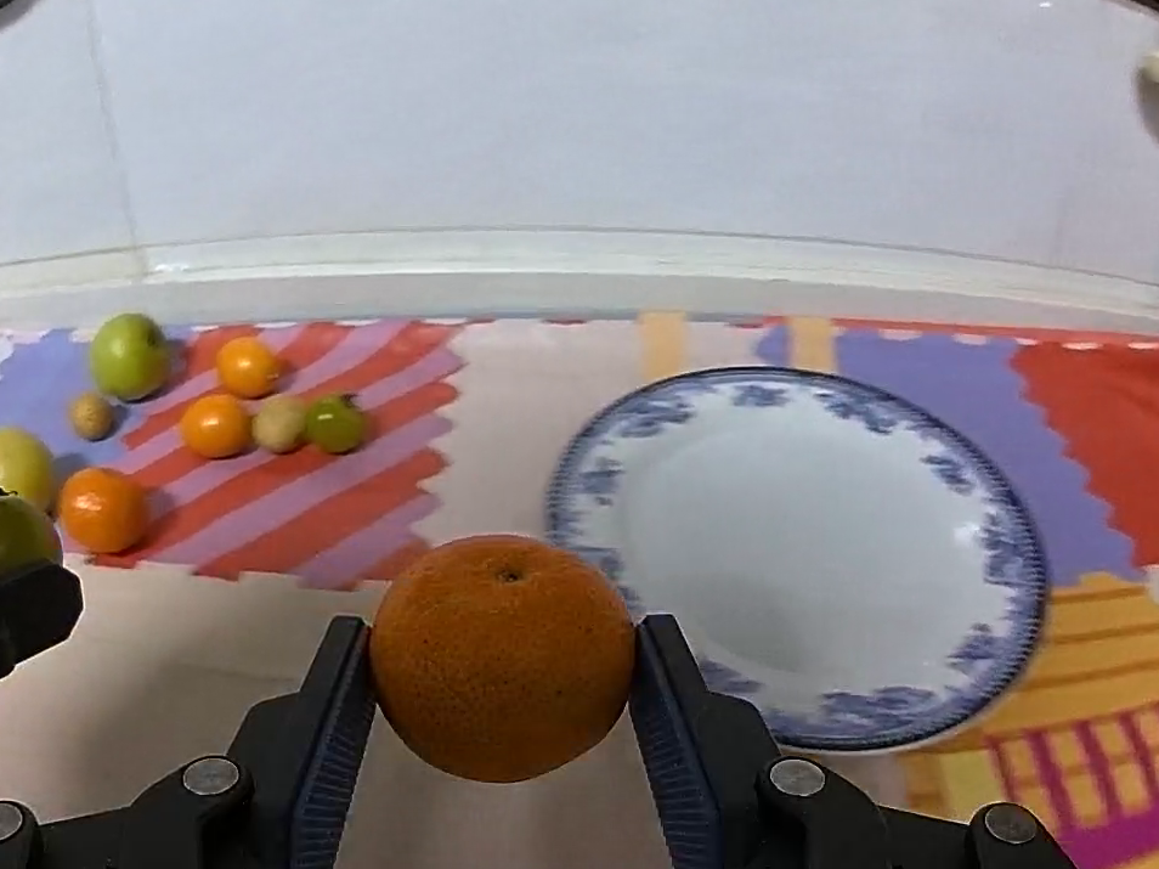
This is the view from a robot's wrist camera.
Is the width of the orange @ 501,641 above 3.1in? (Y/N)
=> N
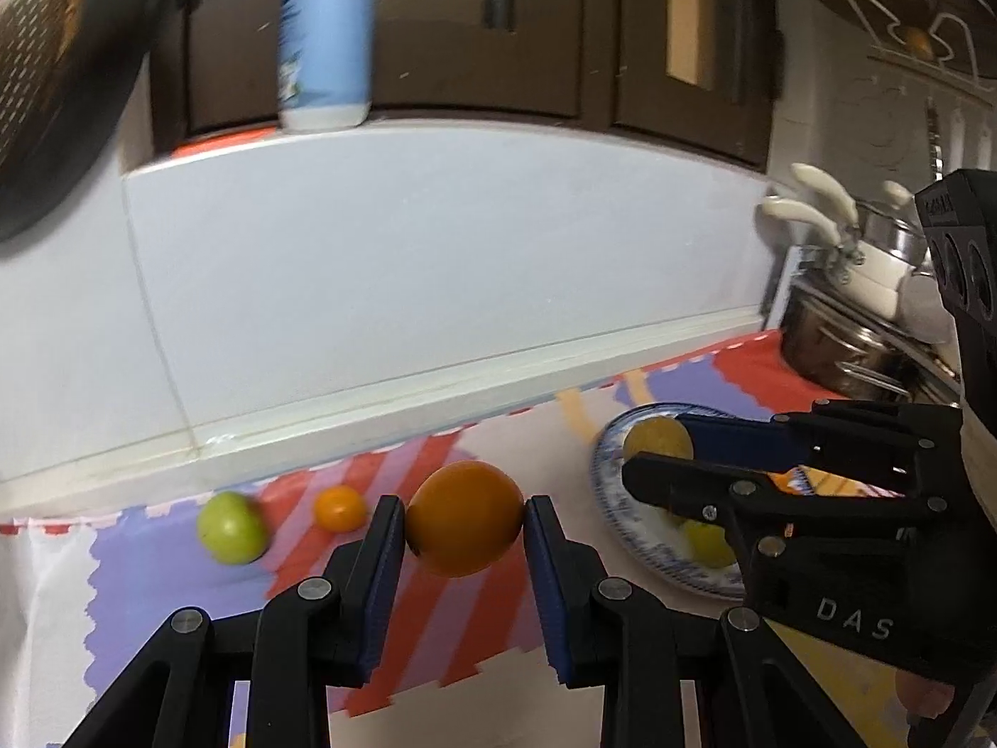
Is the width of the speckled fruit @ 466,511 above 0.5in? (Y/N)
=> Y
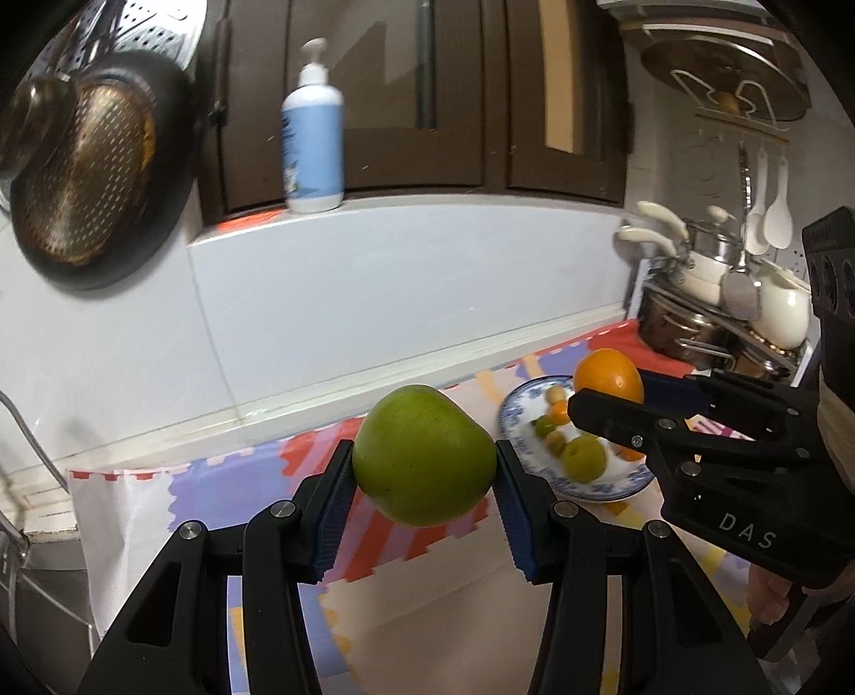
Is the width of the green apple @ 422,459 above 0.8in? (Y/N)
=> Y
